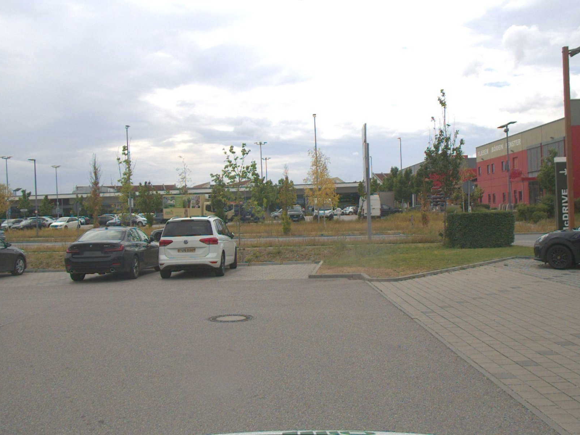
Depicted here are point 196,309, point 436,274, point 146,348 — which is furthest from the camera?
point 436,274

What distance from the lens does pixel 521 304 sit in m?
9.63

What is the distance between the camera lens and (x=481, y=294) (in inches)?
434

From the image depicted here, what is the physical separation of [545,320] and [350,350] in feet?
10.7

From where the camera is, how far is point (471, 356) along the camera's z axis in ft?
20.8

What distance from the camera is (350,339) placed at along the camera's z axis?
7.27m

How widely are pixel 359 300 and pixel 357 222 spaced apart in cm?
4911

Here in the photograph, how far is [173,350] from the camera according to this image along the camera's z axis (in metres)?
7.01

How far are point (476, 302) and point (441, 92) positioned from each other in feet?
50.4

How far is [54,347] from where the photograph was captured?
23.2 feet

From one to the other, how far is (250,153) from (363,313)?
53.1 ft

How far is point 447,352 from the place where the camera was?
21.5ft

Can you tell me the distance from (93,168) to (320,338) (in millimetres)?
29824

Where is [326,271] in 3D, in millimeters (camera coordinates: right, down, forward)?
(1009, 1412, 16141)

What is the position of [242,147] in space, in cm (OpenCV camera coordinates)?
(-194, -274, 2400)

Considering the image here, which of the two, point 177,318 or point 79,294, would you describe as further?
point 79,294

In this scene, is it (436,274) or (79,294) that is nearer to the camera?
(79,294)

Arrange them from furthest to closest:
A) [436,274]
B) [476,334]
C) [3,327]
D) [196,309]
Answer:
1. [436,274]
2. [196,309]
3. [3,327]
4. [476,334]

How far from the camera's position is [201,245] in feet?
52.1

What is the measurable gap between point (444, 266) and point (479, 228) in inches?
348

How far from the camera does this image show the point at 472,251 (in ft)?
67.8

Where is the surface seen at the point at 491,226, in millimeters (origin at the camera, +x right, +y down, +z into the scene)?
(8148, 339, 23603)

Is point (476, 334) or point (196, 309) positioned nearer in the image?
point (476, 334)
